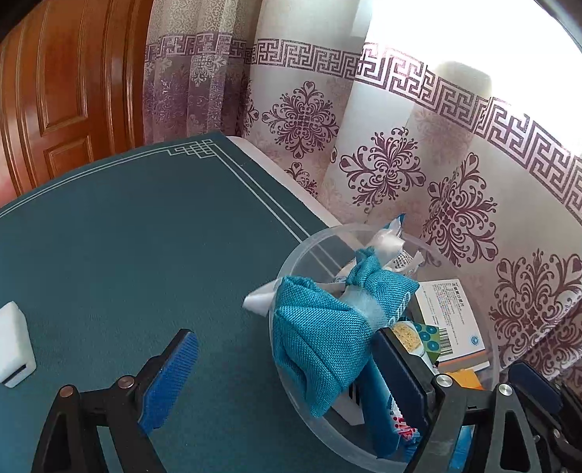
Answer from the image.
### From the camera, how far is point [285, 176] (centimetres)?
34.9 cm

### Farther one, the blue pouch at [324, 329] or the teal table at [128, 243]?
the teal table

### Out of point [434, 331] and point [236, 95], which one is the farther away?
point [236, 95]

### Judging from the image, how far is the blue pouch at [324, 329] from the teal table at [128, 243] (centimetres)?
20.6 cm

### how far away is point [182, 409] from the camera in this shot
In centimetres, please.
11.3 cm

